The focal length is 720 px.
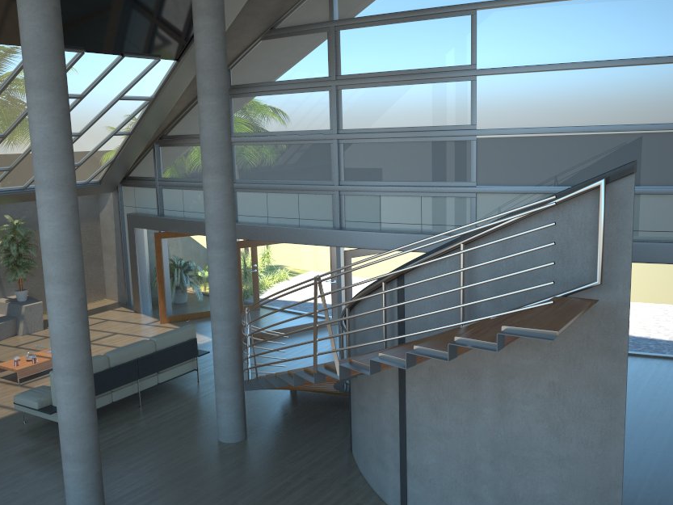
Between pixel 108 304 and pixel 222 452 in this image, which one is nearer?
pixel 222 452

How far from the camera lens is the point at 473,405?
630cm

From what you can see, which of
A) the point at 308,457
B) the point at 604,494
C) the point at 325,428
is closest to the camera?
the point at 604,494

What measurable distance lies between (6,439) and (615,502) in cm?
769

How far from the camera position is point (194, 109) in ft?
47.1

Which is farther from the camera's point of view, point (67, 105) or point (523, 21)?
point (523, 21)

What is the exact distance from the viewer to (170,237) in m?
15.1

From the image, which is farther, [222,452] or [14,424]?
[14,424]

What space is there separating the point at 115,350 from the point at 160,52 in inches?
193

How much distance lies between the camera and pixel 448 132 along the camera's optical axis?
11232 millimetres

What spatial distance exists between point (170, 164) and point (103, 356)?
6079mm

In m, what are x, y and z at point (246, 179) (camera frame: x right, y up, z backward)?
(-1.71, 1.39, -13.67)

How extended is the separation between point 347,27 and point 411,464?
24.8 ft

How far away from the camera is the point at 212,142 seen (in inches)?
339

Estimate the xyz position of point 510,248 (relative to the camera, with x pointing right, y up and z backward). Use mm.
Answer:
(1404, 32, -5817)

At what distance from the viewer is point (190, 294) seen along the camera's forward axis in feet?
51.0

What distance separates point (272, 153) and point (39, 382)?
5638mm

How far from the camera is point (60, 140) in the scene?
674cm

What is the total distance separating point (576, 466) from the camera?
5.73 meters

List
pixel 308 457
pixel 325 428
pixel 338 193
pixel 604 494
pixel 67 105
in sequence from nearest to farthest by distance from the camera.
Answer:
pixel 604 494
pixel 67 105
pixel 308 457
pixel 325 428
pixel 338 193

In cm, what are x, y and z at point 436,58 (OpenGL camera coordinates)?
(156, 302, -1120)

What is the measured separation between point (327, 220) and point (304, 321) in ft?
8.74

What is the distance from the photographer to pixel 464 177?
1128 centimetres
